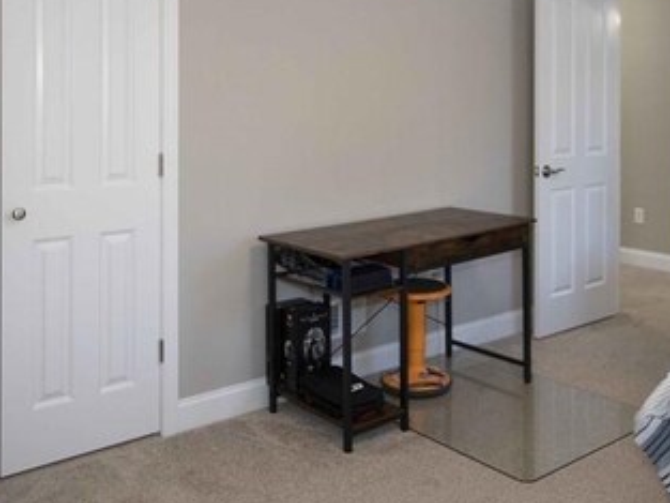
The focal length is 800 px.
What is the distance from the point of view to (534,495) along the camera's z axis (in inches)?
111

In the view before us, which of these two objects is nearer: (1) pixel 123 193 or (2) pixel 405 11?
(1) pixel 123 193

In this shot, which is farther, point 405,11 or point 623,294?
point 623,294

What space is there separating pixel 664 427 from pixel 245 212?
1.84 metres

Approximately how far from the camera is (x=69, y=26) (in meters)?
2.89

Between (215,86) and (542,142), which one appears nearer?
(215,86)

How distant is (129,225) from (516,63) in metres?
2.46

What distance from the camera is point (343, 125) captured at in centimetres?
372

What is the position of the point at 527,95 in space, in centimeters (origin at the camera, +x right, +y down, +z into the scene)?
(111, -90, 456)

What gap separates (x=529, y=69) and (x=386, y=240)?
6.02 ft

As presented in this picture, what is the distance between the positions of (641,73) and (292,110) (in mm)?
3791

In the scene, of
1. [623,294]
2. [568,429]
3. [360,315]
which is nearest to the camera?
[568,429]

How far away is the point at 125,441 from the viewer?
3240 mm

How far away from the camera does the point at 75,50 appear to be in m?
2.91

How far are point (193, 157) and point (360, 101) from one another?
930mm

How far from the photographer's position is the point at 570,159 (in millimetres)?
4546

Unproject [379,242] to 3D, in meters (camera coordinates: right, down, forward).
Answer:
(0.18, -0.04, 3.26)

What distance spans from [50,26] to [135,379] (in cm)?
139

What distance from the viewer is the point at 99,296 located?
10.2 ft

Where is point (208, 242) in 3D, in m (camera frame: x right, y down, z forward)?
(-0.52, -0.04, 3.35)

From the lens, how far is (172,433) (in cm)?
332

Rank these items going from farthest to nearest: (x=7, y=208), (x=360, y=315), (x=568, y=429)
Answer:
(x=360, y=315), (x=568, y=429), (x=7, y=208)

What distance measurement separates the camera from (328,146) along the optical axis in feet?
12.1
